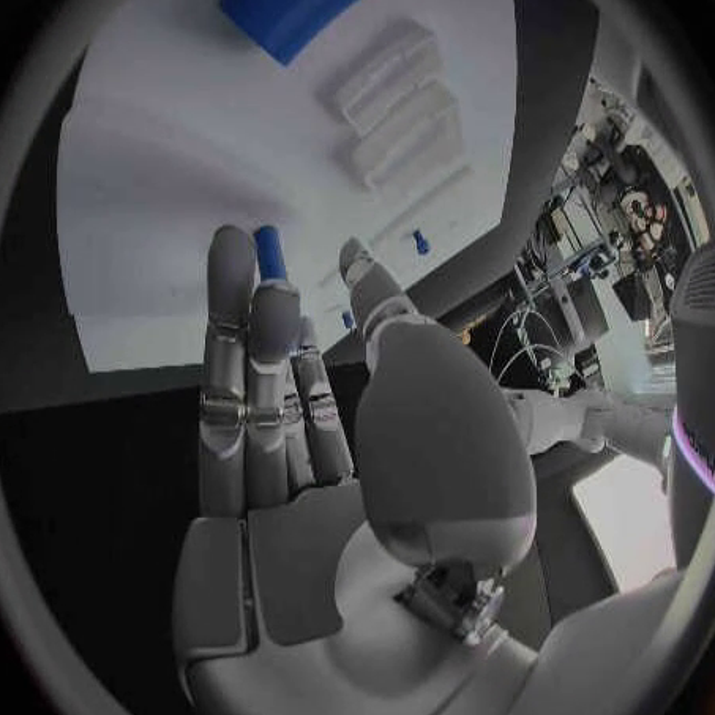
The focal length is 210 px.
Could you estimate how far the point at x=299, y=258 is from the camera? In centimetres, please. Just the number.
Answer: 16.9
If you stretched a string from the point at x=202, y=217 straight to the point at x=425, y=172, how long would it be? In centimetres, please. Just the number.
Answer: 15.9
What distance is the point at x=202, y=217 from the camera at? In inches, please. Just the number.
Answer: 3.6
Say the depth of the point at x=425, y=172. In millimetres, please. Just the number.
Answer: 141
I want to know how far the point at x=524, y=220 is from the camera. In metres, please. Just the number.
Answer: 0.288
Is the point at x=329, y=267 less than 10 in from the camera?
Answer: yes
